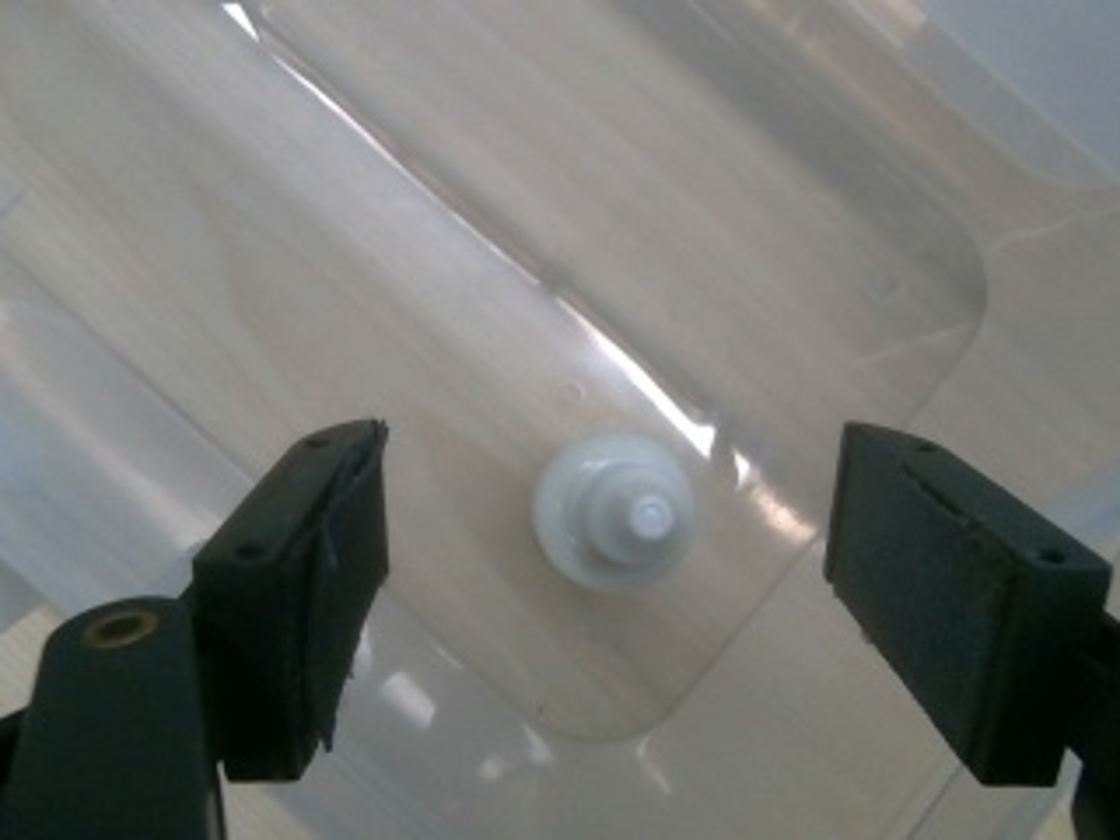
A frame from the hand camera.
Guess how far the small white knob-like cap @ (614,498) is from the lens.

Approximately 19.6 centimeters.

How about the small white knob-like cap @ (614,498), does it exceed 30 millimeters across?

Yes.

